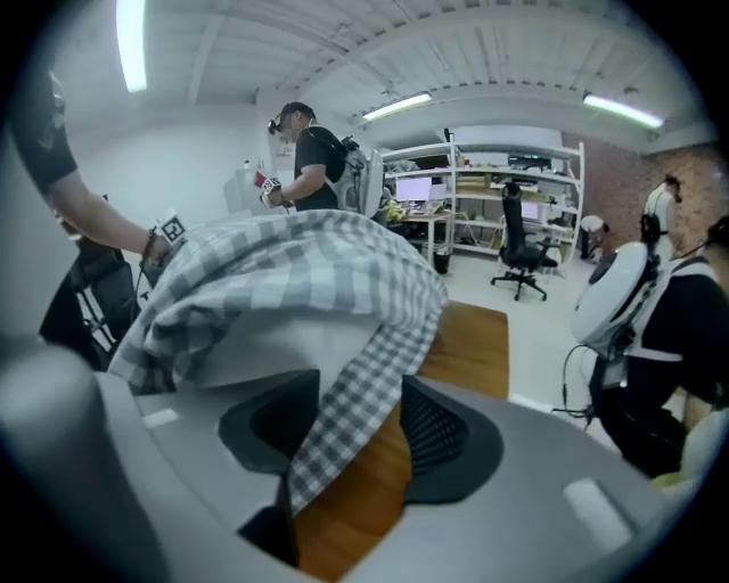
Q1. Determine whether the surface at (362, 183) is located at a distance greater than 50 cm from the camera. (yes/no)
A1. Yes

